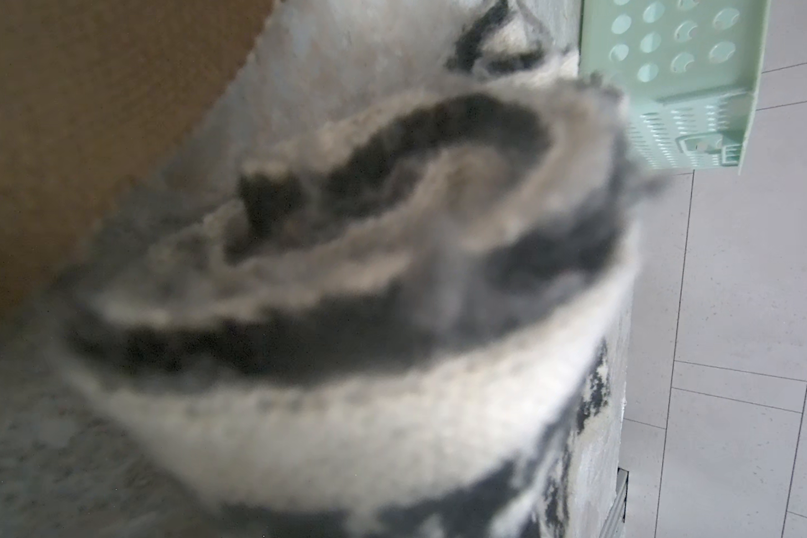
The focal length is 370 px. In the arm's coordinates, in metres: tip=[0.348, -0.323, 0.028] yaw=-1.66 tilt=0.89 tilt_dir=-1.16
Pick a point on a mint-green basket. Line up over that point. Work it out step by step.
Mint-green basket: at (674, 21)
Going straight down, the gripper lands at: (331, 472)
Offset right in the picture ≈ 0.200 m
Offset up in the picture ≈ 0.171 m
Picture right, in the arm's axes = (cos(yaw), sin(yaw)) = (cos(-1.66), sin(-1.66)) = (-0.089, -0.996)
Picture up, in the arm's axes = (-sin(yaw), cos(yaw)) = (0.996, -0.089)
Move = offset right × picture right + offset up × picture up = 0.200 × (-0.089, -0.996) + 0.171 × (0.996, -0.089) = (0.153, -0.214) m
Target = tip + move = (0.348, -0.323) + (0.153, -0.214) = (0.501, -0.537) m
Length of the move = √(0.153² + (-0.214)²) = 0.263 m
Lined up before the move (within 0.02 m)? 0.263 ≥ 0.02, so no
